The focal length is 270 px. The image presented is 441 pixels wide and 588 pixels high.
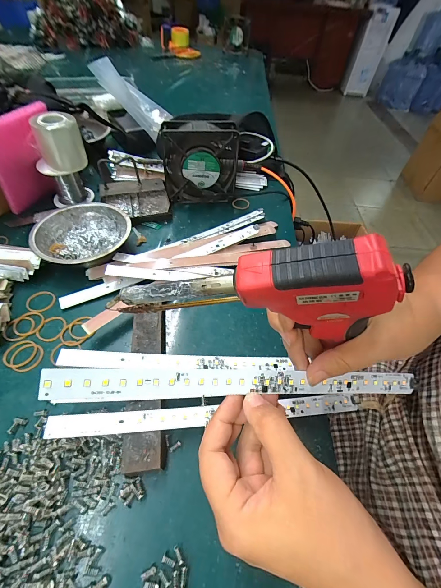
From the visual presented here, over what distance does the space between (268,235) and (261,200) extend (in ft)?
0.322

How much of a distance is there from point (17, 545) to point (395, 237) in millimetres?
2116

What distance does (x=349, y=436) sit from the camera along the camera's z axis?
30.0cm

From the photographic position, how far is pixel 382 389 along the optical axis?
22.8cm

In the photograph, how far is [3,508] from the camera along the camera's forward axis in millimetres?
206

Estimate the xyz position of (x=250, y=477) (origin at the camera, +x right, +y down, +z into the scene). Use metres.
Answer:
(0.021, 0.130, 0.190)

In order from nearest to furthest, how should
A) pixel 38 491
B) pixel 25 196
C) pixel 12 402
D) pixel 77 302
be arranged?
pixel 38 491 < pixel 12 402 < pixel 77 302 < pixel 25 196

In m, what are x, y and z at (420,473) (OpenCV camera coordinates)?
(0.176, 0.158, 0.236)

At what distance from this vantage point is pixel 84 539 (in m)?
0.203

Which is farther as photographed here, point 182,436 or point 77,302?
point 77,302

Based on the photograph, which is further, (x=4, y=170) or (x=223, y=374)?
(x=4, y=170)

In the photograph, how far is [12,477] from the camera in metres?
0.219

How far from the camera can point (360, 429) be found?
29.7 centimetres

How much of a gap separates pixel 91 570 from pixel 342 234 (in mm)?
1205

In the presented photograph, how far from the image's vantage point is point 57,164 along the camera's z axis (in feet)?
1.356

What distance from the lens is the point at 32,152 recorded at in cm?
39.8

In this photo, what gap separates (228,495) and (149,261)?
0.281m

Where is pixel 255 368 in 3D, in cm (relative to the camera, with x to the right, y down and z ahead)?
(3.8, 7.9, 28.7)

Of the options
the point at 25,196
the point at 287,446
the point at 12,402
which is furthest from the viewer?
the point at 25,196

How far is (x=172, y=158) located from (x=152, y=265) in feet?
0.772

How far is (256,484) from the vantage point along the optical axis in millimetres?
186

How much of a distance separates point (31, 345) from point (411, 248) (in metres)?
1.756
